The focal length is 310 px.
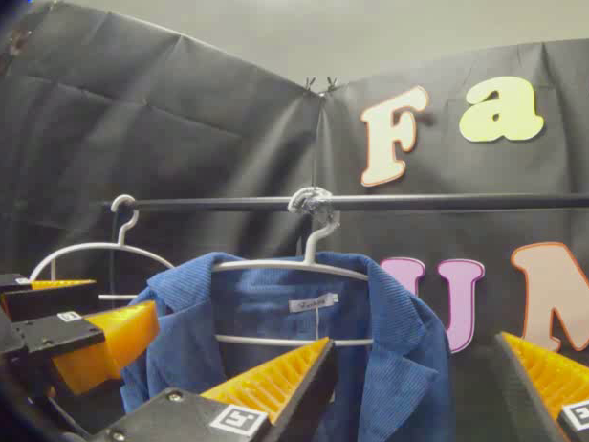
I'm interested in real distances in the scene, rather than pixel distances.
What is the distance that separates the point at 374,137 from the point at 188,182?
0.63m

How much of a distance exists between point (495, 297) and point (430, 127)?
59.2 cm

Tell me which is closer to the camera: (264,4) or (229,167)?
(229,167)

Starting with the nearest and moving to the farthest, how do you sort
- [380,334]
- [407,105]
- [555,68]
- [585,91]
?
1. [380,334]
2. [585,91]
3. [555,68]
4. [407,105]

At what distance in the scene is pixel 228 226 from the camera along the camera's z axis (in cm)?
92.7

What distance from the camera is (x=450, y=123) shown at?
0.76 m

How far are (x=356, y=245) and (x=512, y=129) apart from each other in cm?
60.1

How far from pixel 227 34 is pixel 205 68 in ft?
2.71

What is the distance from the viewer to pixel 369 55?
47.23 inches

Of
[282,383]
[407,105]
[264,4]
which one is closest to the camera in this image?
[282,383]

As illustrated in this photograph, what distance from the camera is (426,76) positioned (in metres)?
0.89

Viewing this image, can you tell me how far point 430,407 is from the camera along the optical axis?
0.27m

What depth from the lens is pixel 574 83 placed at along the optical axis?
1.534 ft

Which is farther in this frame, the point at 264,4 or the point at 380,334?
the point at 264,4

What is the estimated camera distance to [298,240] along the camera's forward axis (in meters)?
1.09

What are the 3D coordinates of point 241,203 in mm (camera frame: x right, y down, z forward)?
(-67, -24, 376)

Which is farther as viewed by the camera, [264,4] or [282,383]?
[264,4]

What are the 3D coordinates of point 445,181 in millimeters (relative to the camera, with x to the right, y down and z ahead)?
(395, -122, 729)

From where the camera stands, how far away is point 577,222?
42.5 cm

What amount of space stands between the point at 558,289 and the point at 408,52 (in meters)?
1.19

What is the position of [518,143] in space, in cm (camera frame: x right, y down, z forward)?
(53.9, -22.5, 57.9)

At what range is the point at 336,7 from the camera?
115.5 centimetres

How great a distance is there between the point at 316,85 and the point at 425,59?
1.925 feet
